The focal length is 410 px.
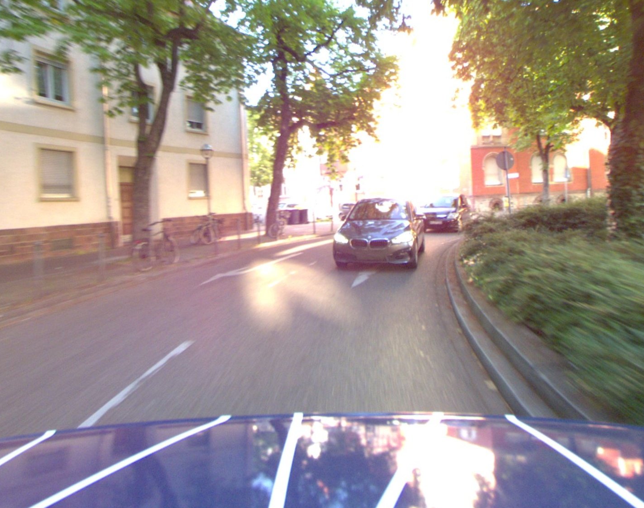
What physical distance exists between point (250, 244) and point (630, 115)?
12.0 meters

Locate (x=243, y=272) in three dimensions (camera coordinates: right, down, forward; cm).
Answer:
(-192, 43, 1004)

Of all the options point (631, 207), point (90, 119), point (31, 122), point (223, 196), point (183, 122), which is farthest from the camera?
point (223, 196)

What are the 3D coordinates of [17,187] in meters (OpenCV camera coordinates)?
(-8.78, -1.90, 11.26)

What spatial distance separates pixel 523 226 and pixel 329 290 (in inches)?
222

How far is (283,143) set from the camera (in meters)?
16.9

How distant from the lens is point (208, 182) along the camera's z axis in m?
19.0

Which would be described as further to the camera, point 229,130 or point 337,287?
point 229,130

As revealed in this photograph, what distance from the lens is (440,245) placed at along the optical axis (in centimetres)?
1403

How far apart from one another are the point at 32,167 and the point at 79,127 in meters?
2.22

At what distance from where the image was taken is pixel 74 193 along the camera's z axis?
1306 cm

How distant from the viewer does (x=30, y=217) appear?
11674 mm

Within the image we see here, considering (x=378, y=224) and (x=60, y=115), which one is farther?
(x=60, y=115)

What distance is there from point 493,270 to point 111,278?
8117 millimetres

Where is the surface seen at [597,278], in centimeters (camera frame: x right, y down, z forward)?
(278, 22, 442)

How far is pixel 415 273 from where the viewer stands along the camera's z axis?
9.27 m

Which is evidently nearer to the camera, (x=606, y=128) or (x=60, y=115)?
(x=606, y=128)

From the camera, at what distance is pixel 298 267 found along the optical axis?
34.4ft

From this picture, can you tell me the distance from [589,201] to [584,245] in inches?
93.7

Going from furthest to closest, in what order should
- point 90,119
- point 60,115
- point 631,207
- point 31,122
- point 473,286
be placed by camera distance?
point 90,119
point 60,115
point 31,122
point 631,207
point 473,286

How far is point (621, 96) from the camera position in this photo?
21.3ft

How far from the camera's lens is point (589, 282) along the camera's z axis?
4.23 metres

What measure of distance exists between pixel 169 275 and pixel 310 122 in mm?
13933
